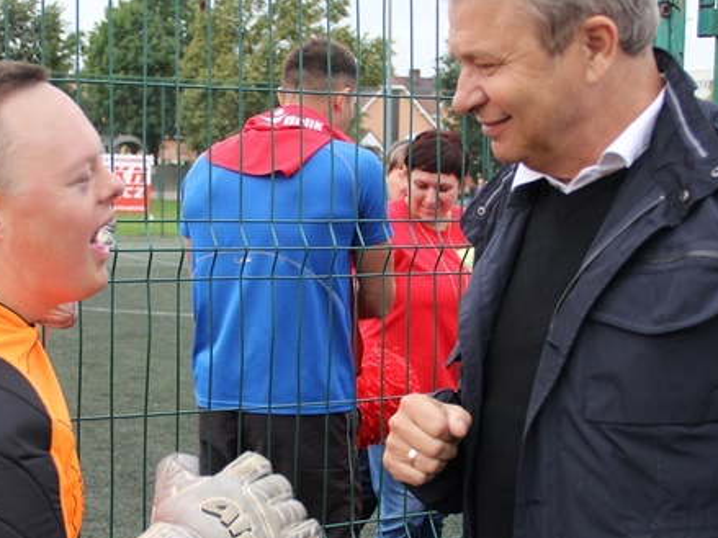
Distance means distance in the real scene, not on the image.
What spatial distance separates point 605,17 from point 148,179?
61.1 inches

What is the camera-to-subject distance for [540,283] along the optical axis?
73.9 inches

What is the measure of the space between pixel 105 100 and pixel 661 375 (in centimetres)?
198

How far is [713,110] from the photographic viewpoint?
5.69ft

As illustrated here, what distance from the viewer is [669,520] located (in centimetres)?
157

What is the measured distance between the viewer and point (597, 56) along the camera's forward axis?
172 centimetres

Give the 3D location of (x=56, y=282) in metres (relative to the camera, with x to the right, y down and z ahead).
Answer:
(-0.50, 0.02, 1.65)

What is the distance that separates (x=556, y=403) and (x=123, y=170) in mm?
1693

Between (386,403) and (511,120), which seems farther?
(386,403)

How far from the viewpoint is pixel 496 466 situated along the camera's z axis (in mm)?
1905

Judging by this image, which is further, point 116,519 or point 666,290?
point 116,519

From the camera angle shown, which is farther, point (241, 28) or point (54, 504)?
point (241, 28)

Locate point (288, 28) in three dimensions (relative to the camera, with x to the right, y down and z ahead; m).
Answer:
(-0.22, -0.75, 3.21)

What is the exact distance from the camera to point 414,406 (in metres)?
1.93

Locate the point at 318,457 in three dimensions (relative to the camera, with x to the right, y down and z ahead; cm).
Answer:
(-14, 64, 347)

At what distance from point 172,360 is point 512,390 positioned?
990 cm

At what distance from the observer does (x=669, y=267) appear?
61.4 inches

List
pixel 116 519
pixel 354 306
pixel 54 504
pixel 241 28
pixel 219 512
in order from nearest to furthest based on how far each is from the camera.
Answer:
pixel 54 504, pixel 219 512, pixel 241 28, pixel 354 306, pixel 116 519

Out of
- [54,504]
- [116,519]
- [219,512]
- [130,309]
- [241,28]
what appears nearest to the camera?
[54,504]

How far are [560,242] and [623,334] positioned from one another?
0.33 meters

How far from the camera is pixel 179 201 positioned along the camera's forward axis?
293 cm

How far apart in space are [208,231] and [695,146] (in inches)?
86.8

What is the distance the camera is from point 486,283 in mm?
1970
